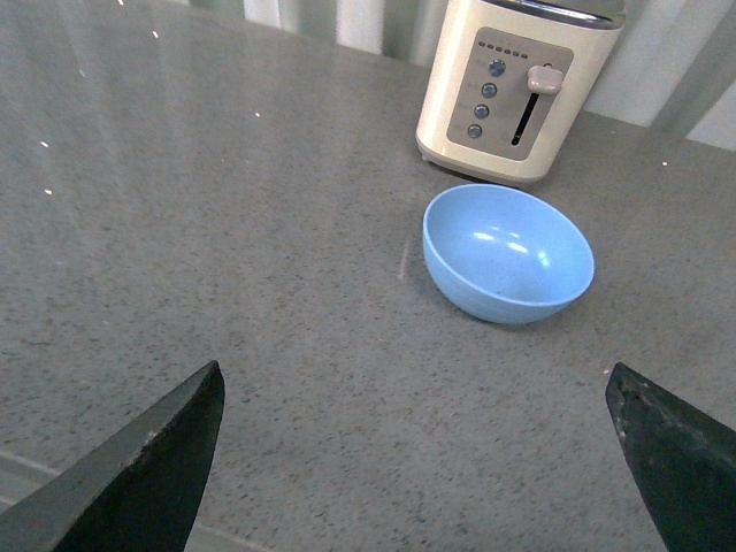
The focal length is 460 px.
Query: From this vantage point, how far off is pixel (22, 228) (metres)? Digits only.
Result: 0.362
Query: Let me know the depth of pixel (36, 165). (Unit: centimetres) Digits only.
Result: 41.8
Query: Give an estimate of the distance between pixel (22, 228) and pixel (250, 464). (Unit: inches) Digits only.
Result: 10.7
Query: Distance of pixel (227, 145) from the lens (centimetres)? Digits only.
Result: 48.5
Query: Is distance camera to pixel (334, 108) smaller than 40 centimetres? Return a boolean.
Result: false
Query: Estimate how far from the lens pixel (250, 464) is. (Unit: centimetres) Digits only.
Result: 26.3
